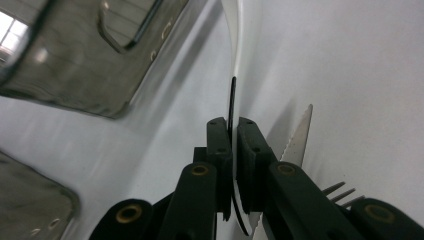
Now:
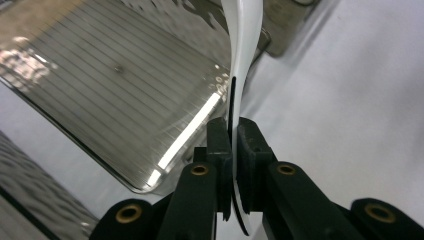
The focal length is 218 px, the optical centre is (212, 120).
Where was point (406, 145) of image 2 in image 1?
out of view
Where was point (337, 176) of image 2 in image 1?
[380, 53]
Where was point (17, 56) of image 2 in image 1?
out of view
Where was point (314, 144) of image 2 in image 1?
[341, 10]
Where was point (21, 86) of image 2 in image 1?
out of view
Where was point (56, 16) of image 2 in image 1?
out of view
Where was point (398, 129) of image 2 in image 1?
out of view
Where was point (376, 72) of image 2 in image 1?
out of view
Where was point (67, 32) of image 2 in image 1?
out of view
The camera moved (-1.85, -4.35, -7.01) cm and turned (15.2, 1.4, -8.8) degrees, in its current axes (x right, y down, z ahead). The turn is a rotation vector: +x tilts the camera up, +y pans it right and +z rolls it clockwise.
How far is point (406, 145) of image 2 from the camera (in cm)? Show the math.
In image 1: out of view, so can't triangulate
Depth by eye ≈ 22.7 cm
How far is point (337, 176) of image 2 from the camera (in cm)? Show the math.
In image 1: (380, 53)
Lens distortion: small
With the camera's turn undone = (380, 53) rotated by (-15.2, -1.4, 8.8) degrees = (371, 138)
Parallax in y = 138 − 176 = -38 px
Pixels from centre = 138 − 120 = 18 px
Depth = (focal length × move down − pixels from centre × move ahead) / parallax = (218 × (-4.35) − 18 × (-7.01)) / (-38) = (-948.3 − (-126.18)) / (-38) = -822.12 / (-38) = 21.6 cm
